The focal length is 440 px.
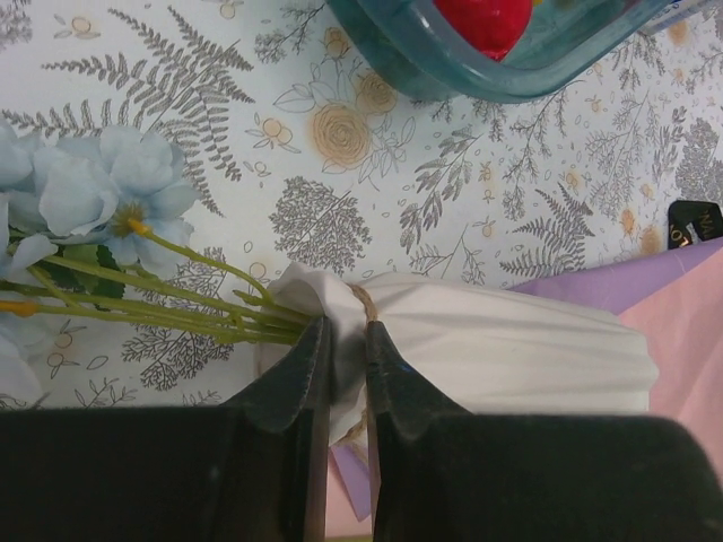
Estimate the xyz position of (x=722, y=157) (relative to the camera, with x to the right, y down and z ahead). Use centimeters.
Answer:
(41.1, -13.1, 48.7)

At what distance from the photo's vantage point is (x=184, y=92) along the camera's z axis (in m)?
0.228

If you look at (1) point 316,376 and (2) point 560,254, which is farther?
(2) point 560,254

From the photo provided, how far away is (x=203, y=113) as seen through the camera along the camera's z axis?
0.232 m

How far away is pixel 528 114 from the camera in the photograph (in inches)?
13.63

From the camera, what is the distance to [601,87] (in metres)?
0.392

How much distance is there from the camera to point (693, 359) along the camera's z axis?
1.263ft

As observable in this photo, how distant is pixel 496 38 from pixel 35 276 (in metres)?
0.239

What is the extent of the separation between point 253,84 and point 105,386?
174 millimetres

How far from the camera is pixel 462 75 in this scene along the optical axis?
0.209m

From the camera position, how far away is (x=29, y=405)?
0.187m

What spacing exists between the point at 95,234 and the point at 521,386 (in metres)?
0.252

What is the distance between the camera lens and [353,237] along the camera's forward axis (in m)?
0.268

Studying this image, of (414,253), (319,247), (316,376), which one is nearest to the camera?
(316,376)

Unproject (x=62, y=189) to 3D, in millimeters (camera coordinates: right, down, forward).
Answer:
(-106, -31, 160)

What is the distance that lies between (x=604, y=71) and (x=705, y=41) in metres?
0.198

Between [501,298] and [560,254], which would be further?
[560,254]
